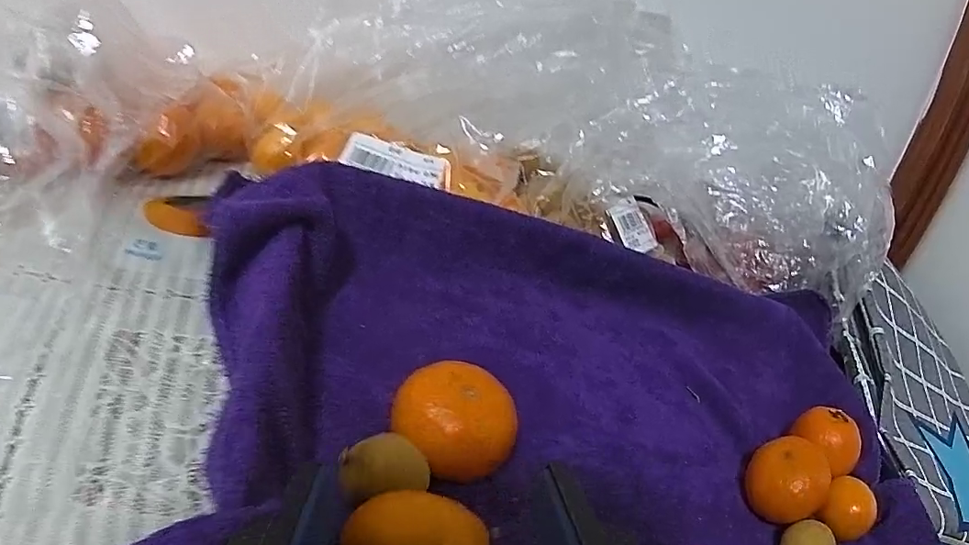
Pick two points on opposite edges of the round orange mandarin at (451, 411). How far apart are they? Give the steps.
Actual span ~ 4.1 cm
Edge pixels: (414, 372), (501, 465)
Apparent span = sqrt((501 - 414)**2 + (465 - 372)**2) = 127 px
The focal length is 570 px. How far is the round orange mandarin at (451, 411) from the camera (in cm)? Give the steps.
Depth = focal length * actual span / apparent span = 570 * 4.1 / 127 = 18.4 cm
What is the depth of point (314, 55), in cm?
29.9
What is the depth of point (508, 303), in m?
0.28
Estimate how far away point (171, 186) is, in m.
0.26
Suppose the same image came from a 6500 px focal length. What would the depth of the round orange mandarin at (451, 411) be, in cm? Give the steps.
Depth = focal length * actual span / apparent span = 6500 * 4.1 / 127 = 209.8 cm
